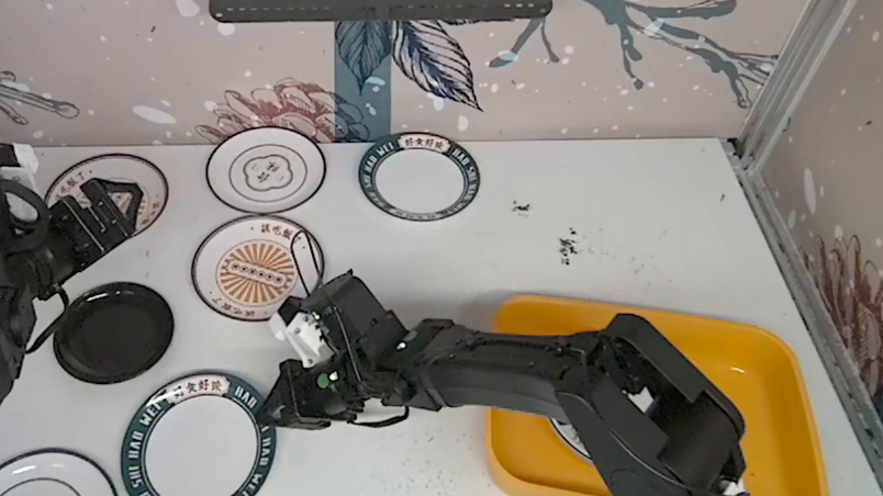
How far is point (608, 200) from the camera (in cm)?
117.1
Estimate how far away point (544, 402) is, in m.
0.59
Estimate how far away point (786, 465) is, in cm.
88.9
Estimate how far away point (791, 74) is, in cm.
114.5
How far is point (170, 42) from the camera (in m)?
1.12
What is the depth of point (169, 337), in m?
1.00
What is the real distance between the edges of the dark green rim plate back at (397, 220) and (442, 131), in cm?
17.9
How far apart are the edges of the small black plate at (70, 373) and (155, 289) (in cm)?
14.8
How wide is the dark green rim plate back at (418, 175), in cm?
17.6
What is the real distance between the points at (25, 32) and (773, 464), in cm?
109.4
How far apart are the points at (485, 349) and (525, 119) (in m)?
0.63
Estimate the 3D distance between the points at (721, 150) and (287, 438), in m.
0.80
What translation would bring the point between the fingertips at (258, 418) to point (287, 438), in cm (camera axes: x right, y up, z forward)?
3.2, -2.8, 1.7
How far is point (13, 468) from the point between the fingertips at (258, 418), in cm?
27.7
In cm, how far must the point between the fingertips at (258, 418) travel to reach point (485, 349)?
34.3
